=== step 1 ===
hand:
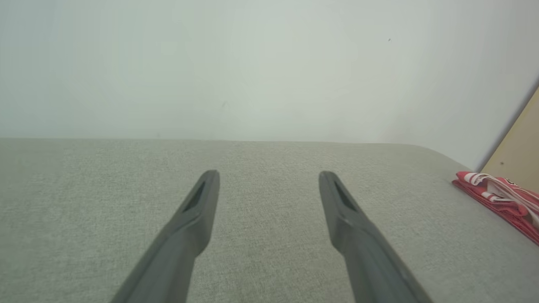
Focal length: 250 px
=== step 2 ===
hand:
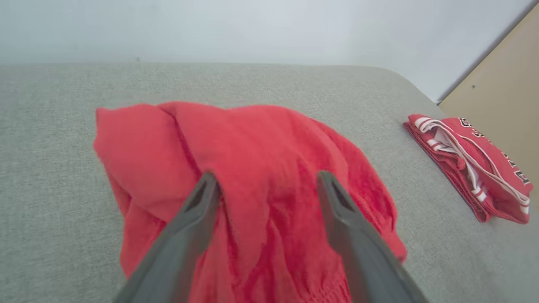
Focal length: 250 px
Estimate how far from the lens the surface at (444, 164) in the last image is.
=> Depth: 13.3 inches.
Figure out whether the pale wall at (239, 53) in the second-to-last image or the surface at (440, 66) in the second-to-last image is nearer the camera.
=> Looks like the pale wall at (239, 53) in the second-to-last image.
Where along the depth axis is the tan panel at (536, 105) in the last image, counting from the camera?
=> 36.9 inches from the camera.
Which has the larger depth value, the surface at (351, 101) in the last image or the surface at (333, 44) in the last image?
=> The surface at (333, 44) in the last image is further.
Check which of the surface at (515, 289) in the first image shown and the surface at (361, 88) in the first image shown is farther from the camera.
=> the surface at (361, 88) in the first image shown
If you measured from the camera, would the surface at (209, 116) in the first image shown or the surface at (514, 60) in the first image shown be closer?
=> Looks like the surface at (209, 116) in the first image shown.
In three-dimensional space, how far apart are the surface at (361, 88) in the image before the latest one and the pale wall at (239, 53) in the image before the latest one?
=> approx 13.4 inches
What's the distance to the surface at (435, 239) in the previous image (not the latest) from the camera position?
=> Estimated at 9.8 inches.
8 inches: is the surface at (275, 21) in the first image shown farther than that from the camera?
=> yes
